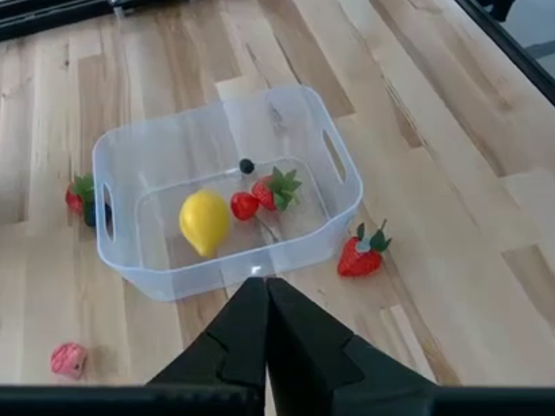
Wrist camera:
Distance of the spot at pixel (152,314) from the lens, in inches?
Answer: 13.7 in
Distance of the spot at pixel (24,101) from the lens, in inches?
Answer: 19.9 in
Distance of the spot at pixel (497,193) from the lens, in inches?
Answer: 15.8 in
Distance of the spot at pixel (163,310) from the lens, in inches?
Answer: 13.8 in
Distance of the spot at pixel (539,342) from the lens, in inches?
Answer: 12.9 in
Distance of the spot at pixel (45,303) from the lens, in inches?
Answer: 14.0 in
